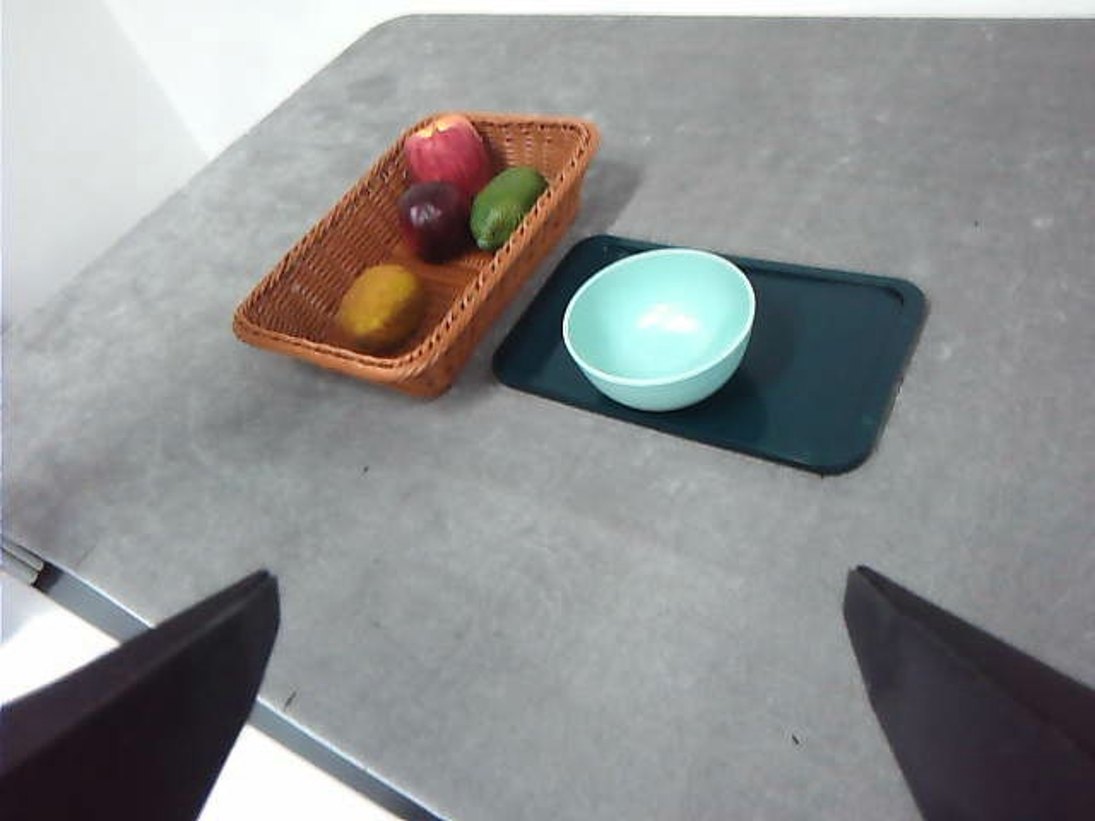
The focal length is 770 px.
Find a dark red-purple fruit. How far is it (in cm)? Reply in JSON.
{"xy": [437, 216], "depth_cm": 60.8}
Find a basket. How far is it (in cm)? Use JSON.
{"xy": [325, 284], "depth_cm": 63.2}
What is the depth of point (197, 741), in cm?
10.1
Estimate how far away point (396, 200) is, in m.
0.678
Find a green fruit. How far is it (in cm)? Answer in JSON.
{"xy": [505, 206], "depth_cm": 59.6}
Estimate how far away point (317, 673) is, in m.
0.444
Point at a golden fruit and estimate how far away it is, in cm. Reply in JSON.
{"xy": [382, 305], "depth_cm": 55.0}
